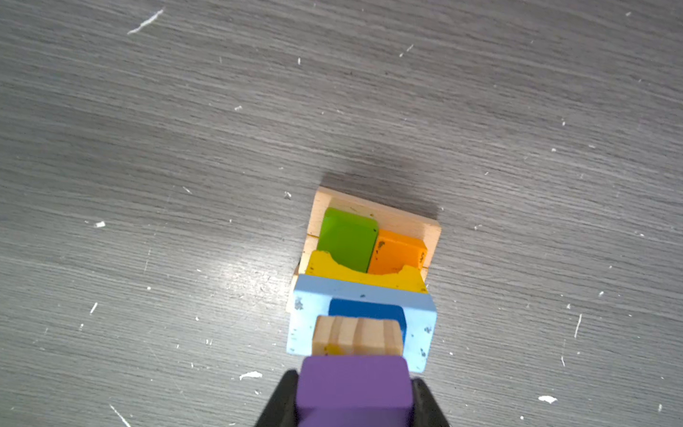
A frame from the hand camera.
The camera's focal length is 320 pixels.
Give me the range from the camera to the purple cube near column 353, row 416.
Roughly 3.0 inches

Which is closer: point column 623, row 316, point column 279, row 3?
Point column 279, row 3

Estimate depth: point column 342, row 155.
Roughly 7.4 inches

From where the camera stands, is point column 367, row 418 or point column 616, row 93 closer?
Point column 367, row 418

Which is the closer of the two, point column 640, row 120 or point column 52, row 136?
Point column 640, row 120

